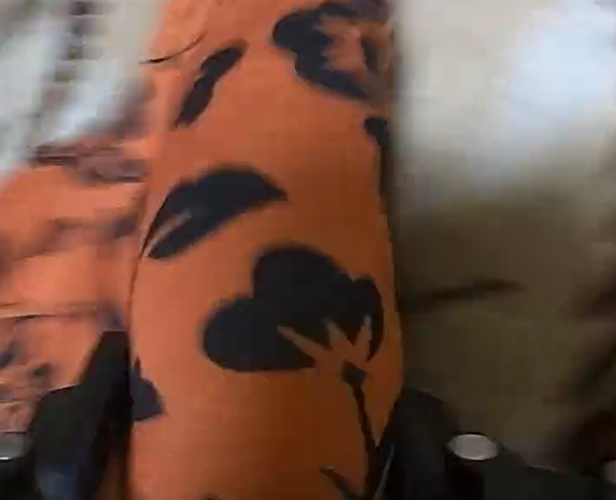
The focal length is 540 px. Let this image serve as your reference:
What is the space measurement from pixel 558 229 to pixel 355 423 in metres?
0.074

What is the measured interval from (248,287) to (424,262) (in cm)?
6.8

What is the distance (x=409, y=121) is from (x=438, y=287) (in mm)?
54

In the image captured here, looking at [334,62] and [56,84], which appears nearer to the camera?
[334,62]

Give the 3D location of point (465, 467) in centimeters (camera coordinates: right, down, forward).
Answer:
(2.6, 3.5, 7.9)

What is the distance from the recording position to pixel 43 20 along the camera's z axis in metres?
0.412

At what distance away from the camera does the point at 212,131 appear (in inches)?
4.44

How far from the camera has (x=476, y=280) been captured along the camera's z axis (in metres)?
0.136

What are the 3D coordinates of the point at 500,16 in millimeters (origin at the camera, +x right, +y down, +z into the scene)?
(63, -71, 148)

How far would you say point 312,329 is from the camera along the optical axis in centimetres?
9.2

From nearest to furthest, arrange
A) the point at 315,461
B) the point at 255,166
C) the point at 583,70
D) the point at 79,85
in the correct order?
the point at 315,461 → the point at 255,166 → the point at 583,70 → the point at 79,85

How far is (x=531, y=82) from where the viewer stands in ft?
0.454

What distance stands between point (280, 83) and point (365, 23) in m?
0.040

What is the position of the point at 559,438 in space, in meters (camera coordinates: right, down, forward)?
(0.061, 0.045, 0.111)

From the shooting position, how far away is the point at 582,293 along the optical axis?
0.117 m

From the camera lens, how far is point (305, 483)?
0.268 ft

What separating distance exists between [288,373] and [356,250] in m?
0.029

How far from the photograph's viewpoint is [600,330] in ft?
0.368

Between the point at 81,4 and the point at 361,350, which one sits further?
the point at 81,4

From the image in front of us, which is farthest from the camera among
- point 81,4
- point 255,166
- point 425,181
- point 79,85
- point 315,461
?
point 81,4

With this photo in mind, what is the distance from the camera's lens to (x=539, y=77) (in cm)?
13.7

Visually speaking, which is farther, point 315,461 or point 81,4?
point 81,4

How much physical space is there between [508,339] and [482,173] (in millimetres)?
46
